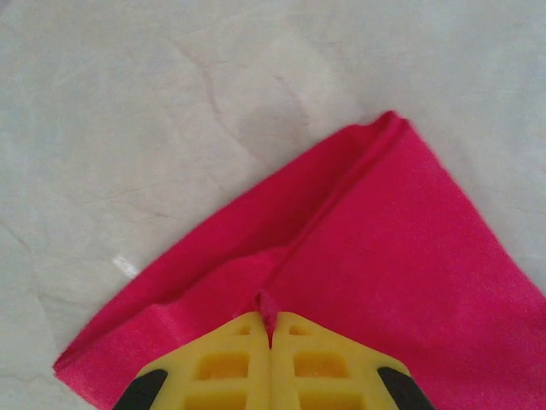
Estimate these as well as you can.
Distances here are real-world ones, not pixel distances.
line length point (417,361) to point (306,17) ... 0.16m
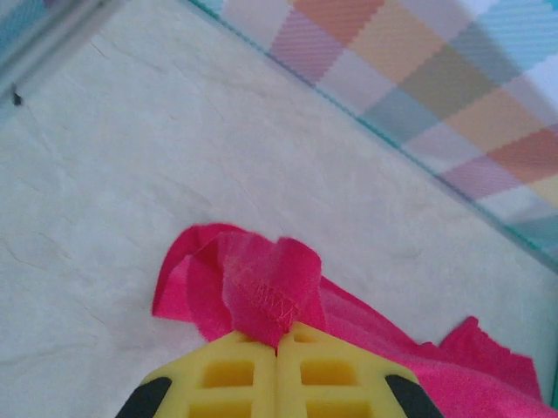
line length point (277,380) to point (39,287) ... 0.36m
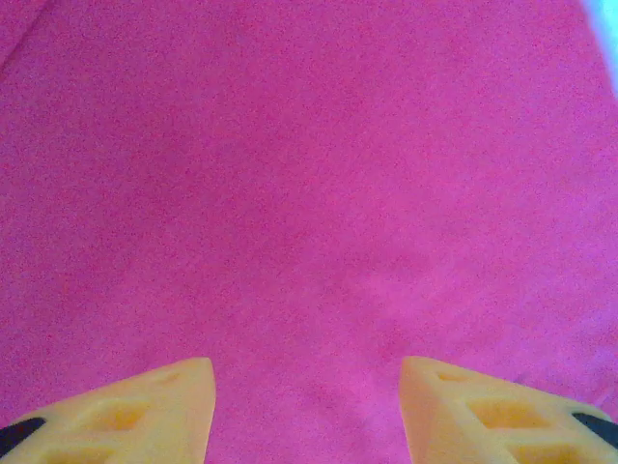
line length point (42,367) to point (405,21) ... 0.18m
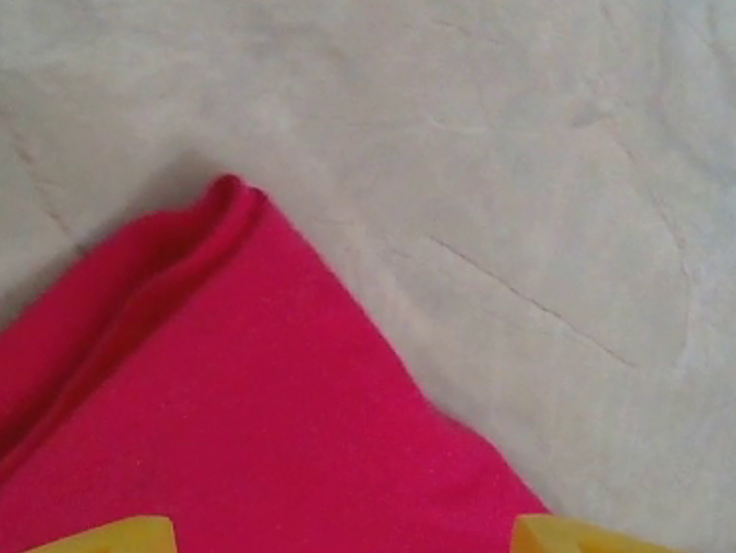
line length point (46,552) to point (112,277) ... 0.07m
